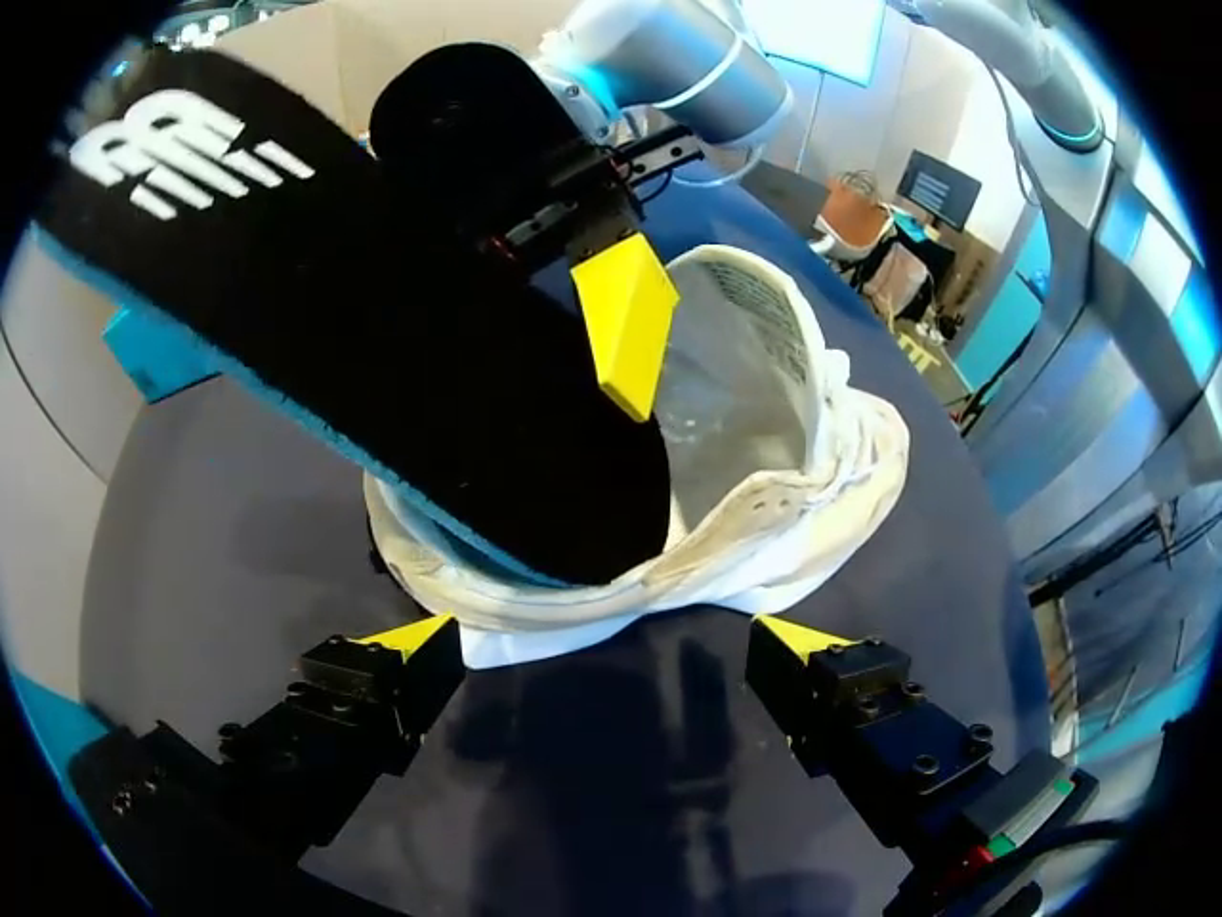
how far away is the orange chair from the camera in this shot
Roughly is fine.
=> 122 cm
